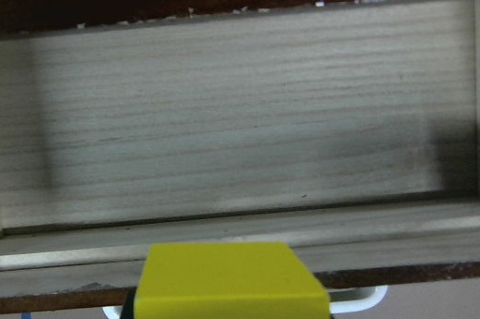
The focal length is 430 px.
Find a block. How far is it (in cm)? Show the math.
Location: (230, 310)
Opposite edges: (134, 309), (328, 309)
Apparent size = 328 − 134 = 194 px
Physical size ≈ 5.1 cm
Depth = focal length × physical size / apparent size = 430 × 5.1 / 194 = 11.3 cm
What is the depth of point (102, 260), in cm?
24.0
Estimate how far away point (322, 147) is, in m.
0.266
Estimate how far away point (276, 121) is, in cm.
26.5
